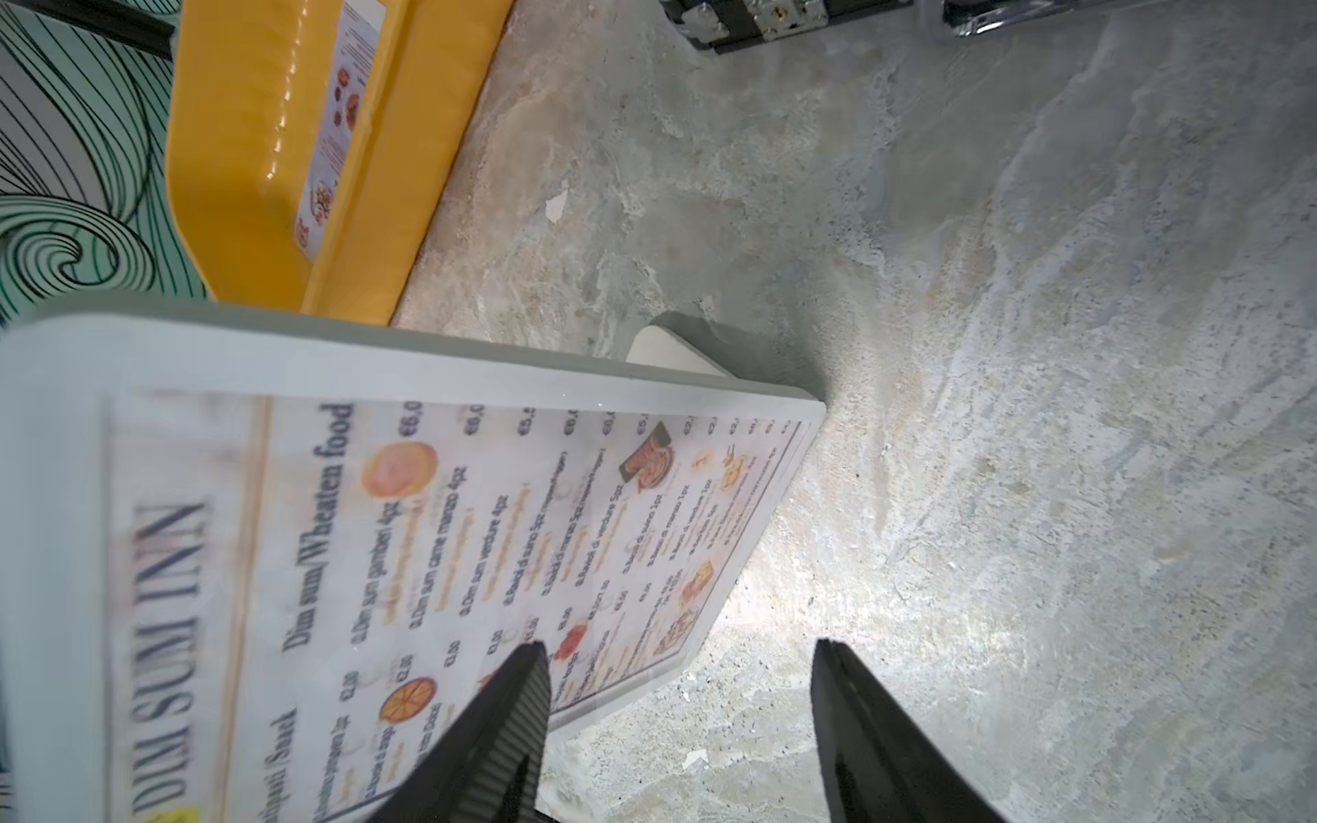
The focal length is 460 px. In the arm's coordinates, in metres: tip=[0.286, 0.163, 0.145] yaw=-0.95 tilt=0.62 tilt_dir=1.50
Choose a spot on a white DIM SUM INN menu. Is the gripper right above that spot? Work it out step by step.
White DIM SUM INN menu: pixel (345, 550)
Where the gripper would land: (820, 499)
Offset right in the image ≈ -0.061 m
Offset up in the image ≈ 0.021 m (measured in the arm's xy plane; from this camera angle, the point appears below the landing spot)
Image right, in the arm's axes = (cos(yaw), sin(yaw)) = (cos(-0.95), sin(-0.95)) = (0.582, -0.813)
Image up, in the arm's axes = (-sin(yaw), cos(yaw)) = (0.813, 0.582)
Move = offset right × image right + offset up × image up = -0.061 × (0.582, -0.813) + 0.021 × (0.813, 0.582) = (-0.018, 0.062) m
Goal = tip + move = (0.286, 0.163) + (-0.018, 0.062) = (0.268, 0.225) m
Distance to move = √((-0.018)² + 0.062²) = 0.065 m
Lined up (within 0.02 m)? 0.065 ≥ 0.02, so no
